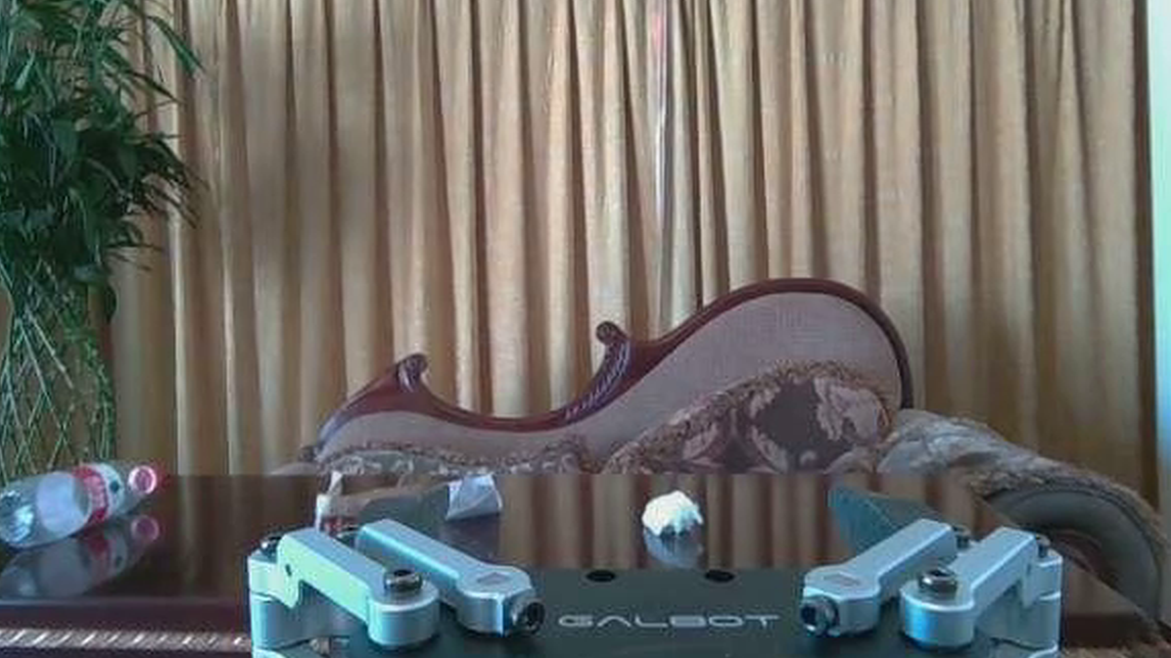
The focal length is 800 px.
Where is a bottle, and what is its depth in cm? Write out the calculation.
Position in the image: (70, 501)
Endpoints: (69, 469), (83, 531)
Span in the image = √((83 − 69)² + (531 − 469)²) = 64 px
Physical span ≈ 6.6 cm
Depth = focal length × physical span / span in the image = 800 × 6.6 / 64 = 82.5 cm
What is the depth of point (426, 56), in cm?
283.2
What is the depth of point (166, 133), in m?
2.90
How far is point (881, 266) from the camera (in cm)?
273.2
